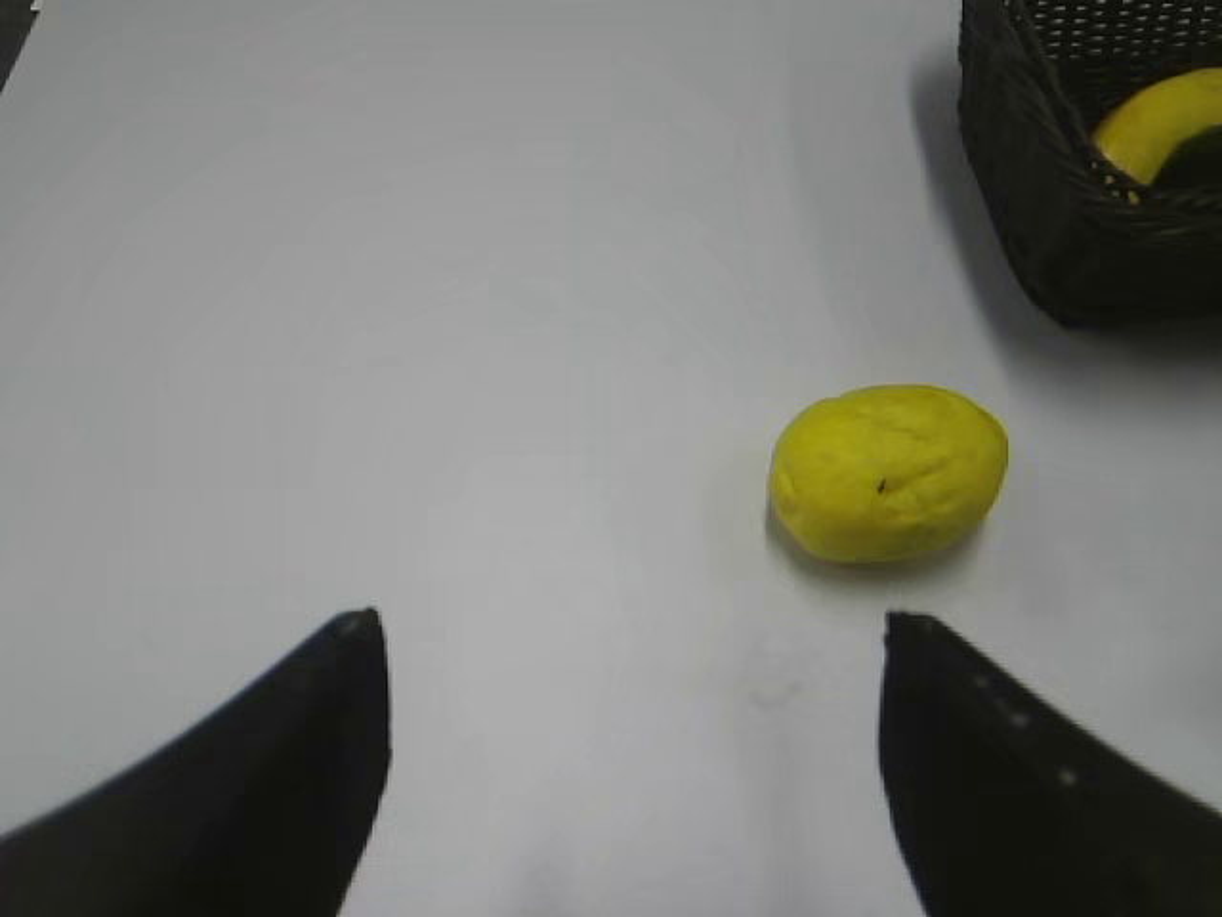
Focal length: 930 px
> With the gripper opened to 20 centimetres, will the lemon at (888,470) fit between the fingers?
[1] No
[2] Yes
[2] Yes
